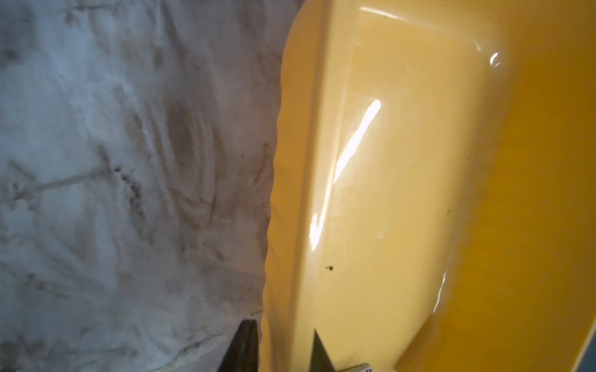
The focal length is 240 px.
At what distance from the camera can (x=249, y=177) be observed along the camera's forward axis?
0.353 ft

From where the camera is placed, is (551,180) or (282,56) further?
(551,180)

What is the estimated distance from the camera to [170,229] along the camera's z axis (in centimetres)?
9.8

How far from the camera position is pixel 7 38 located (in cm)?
6.9

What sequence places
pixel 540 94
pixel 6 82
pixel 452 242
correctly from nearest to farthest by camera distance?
pixel 6 82 < pixel 540 94 < pixel 452 242

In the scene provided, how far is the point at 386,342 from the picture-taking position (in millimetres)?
171

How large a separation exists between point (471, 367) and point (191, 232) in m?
0.220

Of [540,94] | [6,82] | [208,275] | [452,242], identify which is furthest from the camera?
[452,242]

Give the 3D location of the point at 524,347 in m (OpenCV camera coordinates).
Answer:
(0.149, 0.101, 0.167)

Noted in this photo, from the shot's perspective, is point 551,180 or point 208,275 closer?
point 208,275

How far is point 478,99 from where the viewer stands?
0.155m

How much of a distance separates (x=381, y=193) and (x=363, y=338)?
93 mm

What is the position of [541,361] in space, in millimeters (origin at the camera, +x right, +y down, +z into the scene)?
(149, 102, 156)

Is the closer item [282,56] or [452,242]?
[282,56]

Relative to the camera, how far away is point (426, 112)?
143 millimetres

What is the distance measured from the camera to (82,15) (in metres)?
0.075

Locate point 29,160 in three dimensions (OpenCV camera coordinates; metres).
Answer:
(-0.093, -0.009, 0.075)

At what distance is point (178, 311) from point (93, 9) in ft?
0.379

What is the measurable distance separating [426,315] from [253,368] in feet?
0.544

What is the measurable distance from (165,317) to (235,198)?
62mm

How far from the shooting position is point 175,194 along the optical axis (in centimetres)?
9.6

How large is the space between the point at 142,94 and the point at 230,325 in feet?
0.354

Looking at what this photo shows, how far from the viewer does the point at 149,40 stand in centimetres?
8.4
